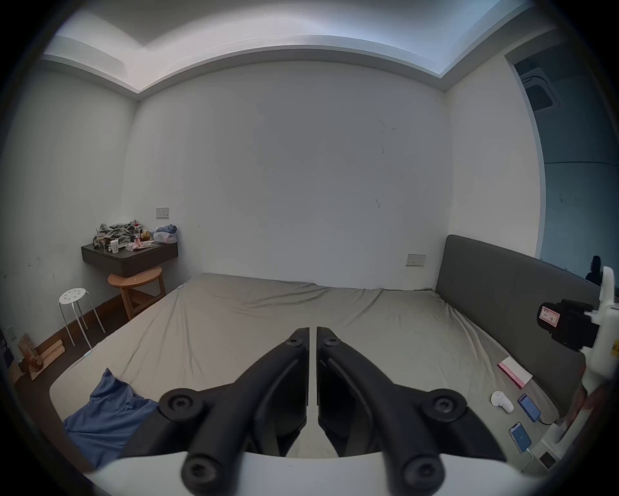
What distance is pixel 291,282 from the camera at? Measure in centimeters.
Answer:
138.0 cm
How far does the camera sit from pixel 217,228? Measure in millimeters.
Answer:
1332 mm
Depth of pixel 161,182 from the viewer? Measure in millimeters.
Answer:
1254 mm
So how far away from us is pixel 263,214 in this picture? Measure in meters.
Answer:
1.301 m
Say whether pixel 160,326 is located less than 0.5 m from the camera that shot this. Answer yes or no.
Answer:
no
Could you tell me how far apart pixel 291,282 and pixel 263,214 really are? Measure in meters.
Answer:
0.553 m
